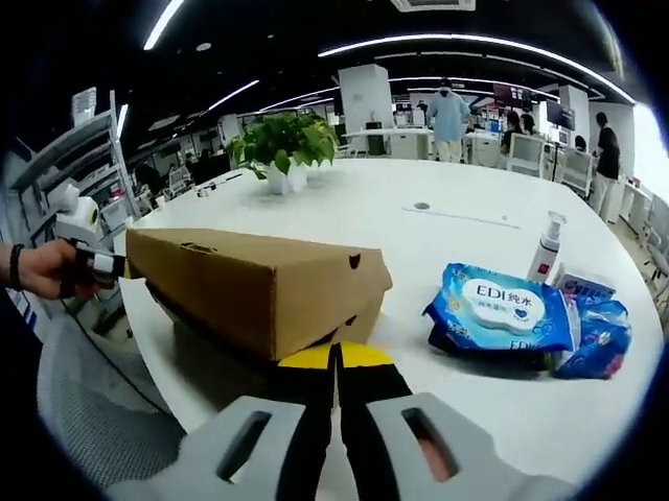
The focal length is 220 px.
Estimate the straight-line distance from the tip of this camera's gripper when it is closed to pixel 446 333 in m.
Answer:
0.111

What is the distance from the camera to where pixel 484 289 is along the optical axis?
206mm

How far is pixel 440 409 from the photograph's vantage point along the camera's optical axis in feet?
0.161

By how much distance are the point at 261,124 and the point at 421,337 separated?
0.650 m

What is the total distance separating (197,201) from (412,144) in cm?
281.9

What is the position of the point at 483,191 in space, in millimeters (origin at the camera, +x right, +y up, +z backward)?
(445, 166, -542)

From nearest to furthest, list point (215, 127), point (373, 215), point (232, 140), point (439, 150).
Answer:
point (373, 215) < point (232, 140) < point (439, 150) < point (215, 127)

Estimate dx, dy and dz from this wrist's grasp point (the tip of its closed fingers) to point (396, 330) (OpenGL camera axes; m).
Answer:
(0.059, -0.041, -0.105)

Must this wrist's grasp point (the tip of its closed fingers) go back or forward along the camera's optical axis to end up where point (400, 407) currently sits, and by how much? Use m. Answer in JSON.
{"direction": "back", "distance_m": 0.073}

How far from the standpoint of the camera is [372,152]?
4414 mm

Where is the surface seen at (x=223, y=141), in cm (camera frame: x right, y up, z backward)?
(-316.6, 296.5, -512.3)

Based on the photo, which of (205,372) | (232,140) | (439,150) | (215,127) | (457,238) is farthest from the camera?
(215,127)

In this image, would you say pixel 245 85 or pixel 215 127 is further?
pixel 215 127

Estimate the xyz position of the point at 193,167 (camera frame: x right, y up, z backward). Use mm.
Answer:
(-2474, 1382, -3097)

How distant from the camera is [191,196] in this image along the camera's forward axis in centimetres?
113.6

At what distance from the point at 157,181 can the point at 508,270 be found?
6.117 meters

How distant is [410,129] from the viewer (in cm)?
292.5

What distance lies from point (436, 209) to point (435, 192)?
12.0 cm

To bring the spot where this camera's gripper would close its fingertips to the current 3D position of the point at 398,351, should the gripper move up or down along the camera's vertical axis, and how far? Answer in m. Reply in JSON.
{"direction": "down", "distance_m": 0.056}

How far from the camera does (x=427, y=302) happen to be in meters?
0.260

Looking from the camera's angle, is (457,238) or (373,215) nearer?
(457,238)

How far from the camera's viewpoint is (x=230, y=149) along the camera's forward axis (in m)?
0.616

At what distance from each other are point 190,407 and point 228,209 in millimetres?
680

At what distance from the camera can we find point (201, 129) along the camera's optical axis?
4649 mm

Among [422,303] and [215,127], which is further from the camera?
[215,127]

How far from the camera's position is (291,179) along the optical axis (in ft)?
2.327

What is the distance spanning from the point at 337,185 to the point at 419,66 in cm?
589.9
